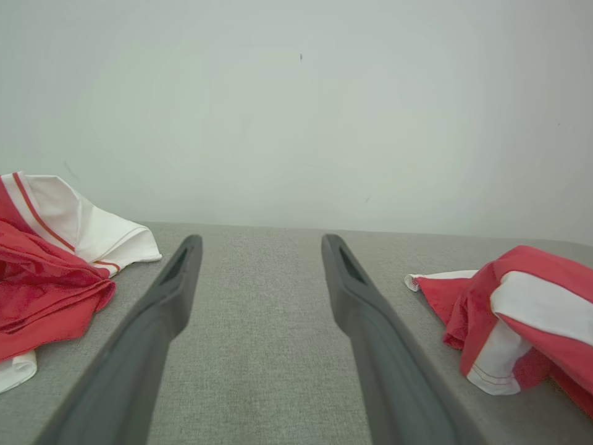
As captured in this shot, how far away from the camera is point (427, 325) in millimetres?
289

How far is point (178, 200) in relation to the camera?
541 mm

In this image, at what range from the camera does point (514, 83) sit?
23.29 inches

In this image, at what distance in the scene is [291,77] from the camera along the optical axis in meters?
0.50

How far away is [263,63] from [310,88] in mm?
88

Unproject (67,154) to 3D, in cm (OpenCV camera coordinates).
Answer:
(-39.1, -11.7, 46.5)

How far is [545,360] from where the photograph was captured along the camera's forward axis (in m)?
0.22

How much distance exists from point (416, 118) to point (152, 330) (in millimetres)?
606

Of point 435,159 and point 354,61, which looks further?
point 435,159

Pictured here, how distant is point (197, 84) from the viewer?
0.47m

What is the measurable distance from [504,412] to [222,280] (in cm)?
24.0

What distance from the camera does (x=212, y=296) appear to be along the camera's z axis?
27.1 centimetres

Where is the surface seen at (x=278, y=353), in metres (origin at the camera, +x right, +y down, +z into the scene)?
(-0.014, 0.098, 0.230)

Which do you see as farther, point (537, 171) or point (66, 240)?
point (537, 171)

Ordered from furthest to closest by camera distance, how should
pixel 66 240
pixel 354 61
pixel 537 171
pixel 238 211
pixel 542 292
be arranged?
pixel 537 171 > pixel 238 211 > pixel 354 61 > pixel 66 240 > pixel 542 292

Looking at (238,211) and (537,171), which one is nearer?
(238,211)

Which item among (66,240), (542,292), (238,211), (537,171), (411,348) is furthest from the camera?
(537,171)

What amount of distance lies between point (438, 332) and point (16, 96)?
25.72 inches

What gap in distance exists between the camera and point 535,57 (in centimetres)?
58.0

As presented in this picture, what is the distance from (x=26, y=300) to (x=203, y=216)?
14.32 inches

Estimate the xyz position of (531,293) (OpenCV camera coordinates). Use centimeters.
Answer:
(15.1, 4.6, 21.4)

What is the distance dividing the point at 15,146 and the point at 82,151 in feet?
0.37

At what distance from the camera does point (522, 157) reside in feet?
2.17
